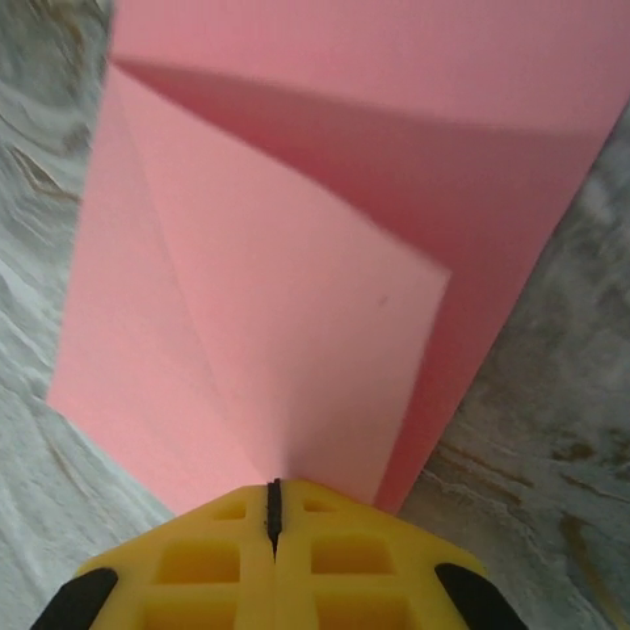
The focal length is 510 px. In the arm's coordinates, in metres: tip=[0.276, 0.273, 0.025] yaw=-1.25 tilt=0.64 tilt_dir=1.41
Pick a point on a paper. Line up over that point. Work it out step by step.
Paper: pixel (267, 303)
Spot straight below the gripper: (303, 485)
Error right in the image ≈ -0.006 m
Error up in the image ≈ 0.036 m
Image right, in the arm's axes = (cos(yaw), sin(yaw)) = (cos(-1.25), sin(-1.25)) = (0.315, -0.949)
Image up, in the arm's axes = (-sin(yaw), cos(yaw)) = (0.949, 0.315)
Move = error right · image right + error up · image up = -0.006 · (0.315, -0.949) + 0.036 · (0.949, 0.315) = (0.032, 0.017) m
Target = tip + move = (0.276, 0.273) + (0.032, 0.017) = (0.308, 0.290) m
Length of the move = √(0.032² + 0.017²) = 0.036 m
Lined up before moving (within 0.02 m)? 0.036 ≥ 0.02, so no
